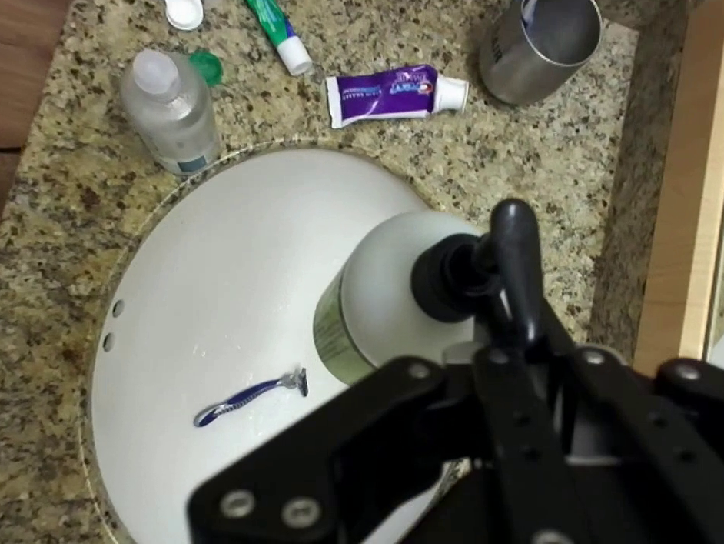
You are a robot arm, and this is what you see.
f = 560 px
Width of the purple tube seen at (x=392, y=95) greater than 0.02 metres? yes
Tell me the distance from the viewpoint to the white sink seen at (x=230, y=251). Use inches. 20.5 inches
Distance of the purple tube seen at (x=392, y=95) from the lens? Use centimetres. 52.7 centimetres
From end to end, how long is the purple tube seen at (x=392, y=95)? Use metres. 0.134 metres
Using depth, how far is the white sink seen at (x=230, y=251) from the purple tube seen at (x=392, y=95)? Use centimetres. 20.9 centimetres
